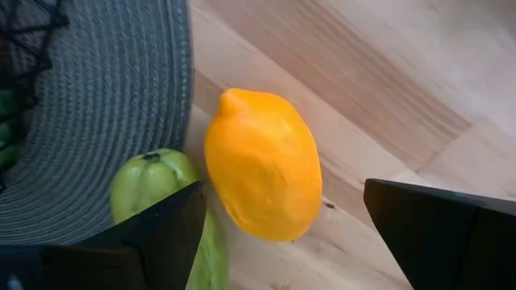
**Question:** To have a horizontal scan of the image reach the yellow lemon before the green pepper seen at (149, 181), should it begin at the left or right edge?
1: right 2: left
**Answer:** 1

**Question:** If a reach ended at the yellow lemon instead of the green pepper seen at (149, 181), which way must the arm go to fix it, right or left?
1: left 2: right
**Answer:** 1

